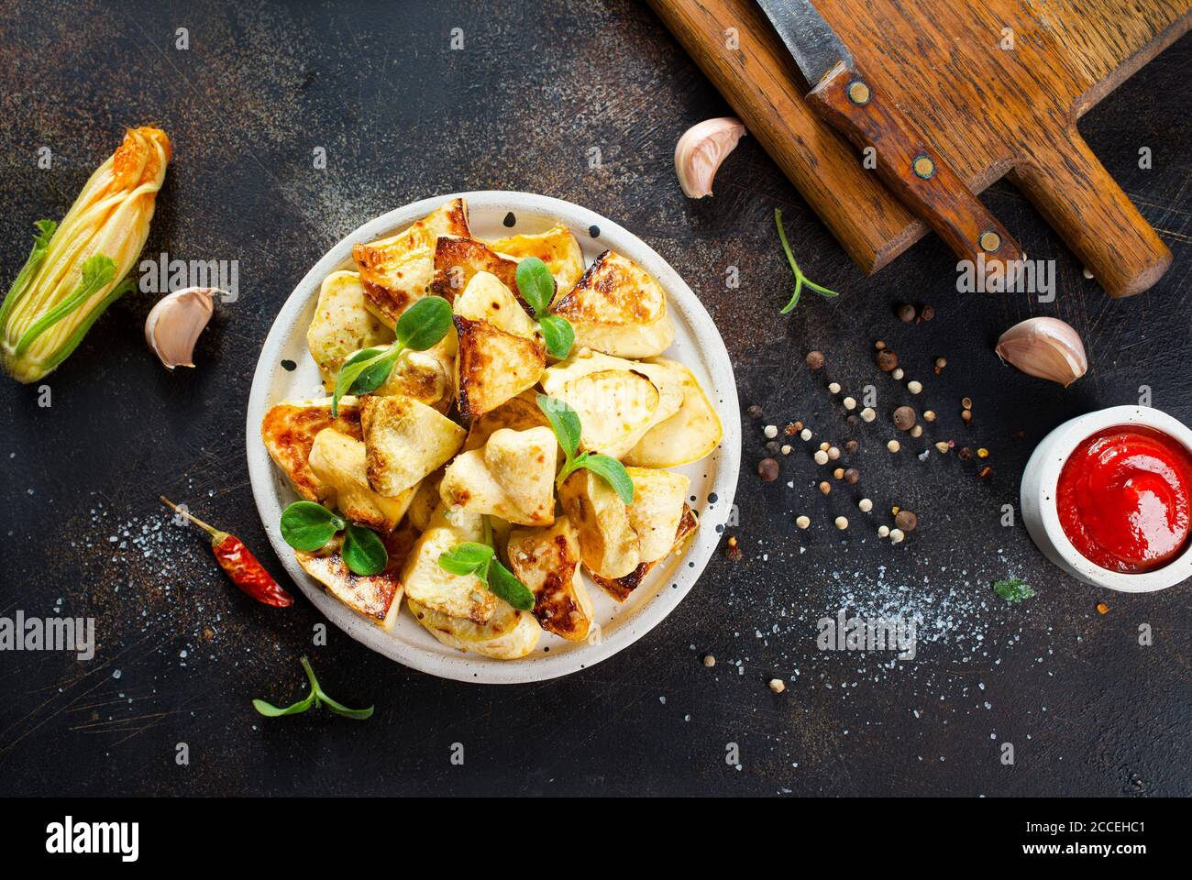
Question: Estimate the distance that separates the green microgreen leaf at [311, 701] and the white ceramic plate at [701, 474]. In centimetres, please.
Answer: About 19.1 cm, straight-line.

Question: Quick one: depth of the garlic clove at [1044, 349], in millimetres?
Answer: The garlic clove at [1044, 349] sits about 517 mm away.

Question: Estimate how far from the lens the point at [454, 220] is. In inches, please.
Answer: Looks like 17.3 in.

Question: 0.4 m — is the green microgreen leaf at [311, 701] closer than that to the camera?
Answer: No.

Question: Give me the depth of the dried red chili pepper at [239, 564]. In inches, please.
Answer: It's about 19.9 in away.

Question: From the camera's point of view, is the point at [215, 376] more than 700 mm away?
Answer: No.

